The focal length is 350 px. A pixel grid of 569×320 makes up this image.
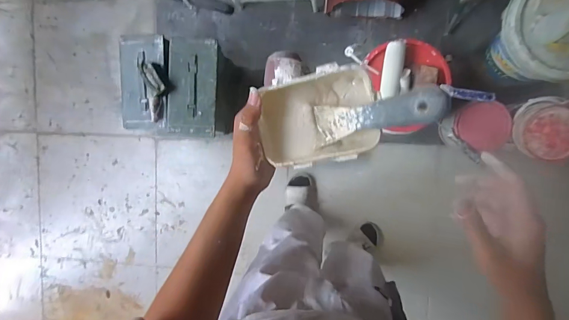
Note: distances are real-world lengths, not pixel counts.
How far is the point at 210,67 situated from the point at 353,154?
2.710ft

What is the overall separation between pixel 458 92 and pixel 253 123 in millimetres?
861

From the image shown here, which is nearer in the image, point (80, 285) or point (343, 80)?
point (343, 80)

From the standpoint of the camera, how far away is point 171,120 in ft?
3.650

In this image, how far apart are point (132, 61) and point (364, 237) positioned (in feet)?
3.452

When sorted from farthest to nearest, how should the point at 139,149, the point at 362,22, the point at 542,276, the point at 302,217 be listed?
the point at 139,149 > the point at 362,22 > the point at 302,217 > the point at 542,276

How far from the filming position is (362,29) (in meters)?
1.385

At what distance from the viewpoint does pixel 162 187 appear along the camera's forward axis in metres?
1.546

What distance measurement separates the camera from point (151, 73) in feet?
3.504

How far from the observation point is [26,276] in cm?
167.8

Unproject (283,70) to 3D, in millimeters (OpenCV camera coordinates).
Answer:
(-1, -117, 451)

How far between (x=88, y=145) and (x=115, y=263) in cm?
54.6

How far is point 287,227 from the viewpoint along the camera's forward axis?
1.019 m

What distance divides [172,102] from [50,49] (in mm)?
948

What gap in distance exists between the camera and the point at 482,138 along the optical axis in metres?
1.200

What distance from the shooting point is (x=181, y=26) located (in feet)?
4.824

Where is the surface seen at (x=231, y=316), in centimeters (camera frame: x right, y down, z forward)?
(-9.0, 26.6, 59.2)

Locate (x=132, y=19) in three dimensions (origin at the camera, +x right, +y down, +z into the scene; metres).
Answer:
(-0.664, -0.611, 1.511)

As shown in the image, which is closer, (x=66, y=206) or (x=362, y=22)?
(x=362, y=22)

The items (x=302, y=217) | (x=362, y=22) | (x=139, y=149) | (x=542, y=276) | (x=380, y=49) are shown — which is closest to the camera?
(x=542, y=276)

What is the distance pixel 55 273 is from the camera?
63.83 inches

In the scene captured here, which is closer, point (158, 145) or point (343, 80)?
point (343, 80)

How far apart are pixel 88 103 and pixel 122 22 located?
0.390 meters
